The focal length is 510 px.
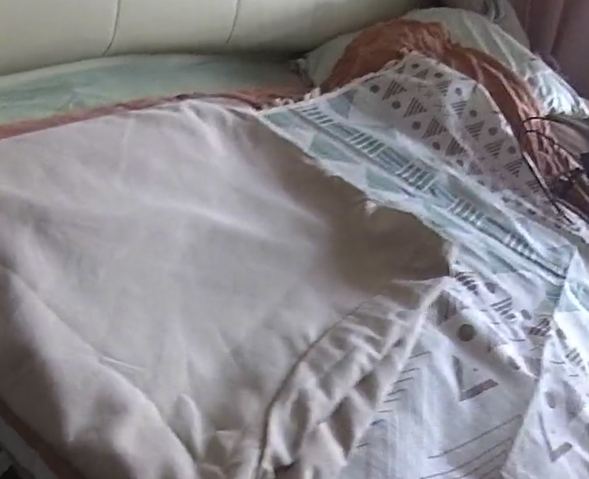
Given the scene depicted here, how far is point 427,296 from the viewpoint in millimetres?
331

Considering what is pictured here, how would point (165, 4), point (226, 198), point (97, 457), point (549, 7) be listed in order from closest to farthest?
point (97, 457) → point (226, 198) → point (165, 4) → point (549, 7)

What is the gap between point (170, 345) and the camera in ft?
0.772

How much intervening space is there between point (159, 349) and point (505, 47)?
1084mm

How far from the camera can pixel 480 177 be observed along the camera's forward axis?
0.781m

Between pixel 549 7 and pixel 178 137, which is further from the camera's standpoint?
pixel 549 7

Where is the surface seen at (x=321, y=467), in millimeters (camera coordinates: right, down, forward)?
(13, 98, 205)

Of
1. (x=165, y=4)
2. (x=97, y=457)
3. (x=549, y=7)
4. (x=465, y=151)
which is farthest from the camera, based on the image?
(x=549, y=7)

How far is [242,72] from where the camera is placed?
785 millimetres

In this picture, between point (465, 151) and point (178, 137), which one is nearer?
point (178, 137)

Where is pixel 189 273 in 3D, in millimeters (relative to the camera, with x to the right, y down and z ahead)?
(-60, 18, 289)

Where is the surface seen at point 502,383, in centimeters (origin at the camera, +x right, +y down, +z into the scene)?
(15.8, 9.9, 34.8)

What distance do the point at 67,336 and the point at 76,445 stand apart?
0.056 m

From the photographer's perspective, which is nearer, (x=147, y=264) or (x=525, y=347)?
(x=147, y=264)

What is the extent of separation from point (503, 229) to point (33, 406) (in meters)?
0.602

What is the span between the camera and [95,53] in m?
0.598

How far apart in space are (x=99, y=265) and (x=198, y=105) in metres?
0.270

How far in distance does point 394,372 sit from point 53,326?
18.3 cm

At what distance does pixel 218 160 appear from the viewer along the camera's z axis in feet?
1.388

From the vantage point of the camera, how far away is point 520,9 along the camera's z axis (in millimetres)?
1491

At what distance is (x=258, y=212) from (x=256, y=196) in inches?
0.94

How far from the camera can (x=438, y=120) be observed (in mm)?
814

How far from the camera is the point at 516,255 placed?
58.3cm
